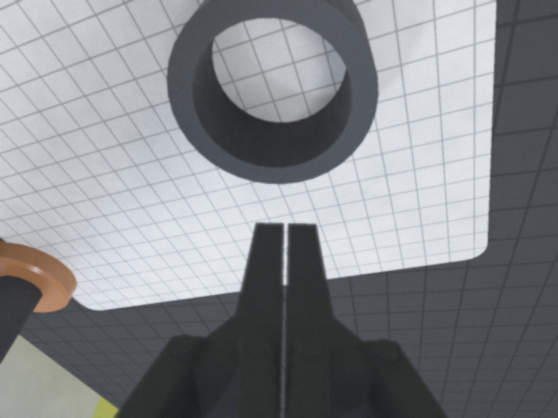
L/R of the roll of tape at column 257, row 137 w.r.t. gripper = left
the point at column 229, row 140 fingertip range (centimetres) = 10.4
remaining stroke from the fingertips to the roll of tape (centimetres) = 11.4
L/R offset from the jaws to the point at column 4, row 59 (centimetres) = left: 17.0
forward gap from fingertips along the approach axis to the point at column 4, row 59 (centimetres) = 13.8
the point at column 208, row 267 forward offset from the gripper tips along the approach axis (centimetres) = 16.4
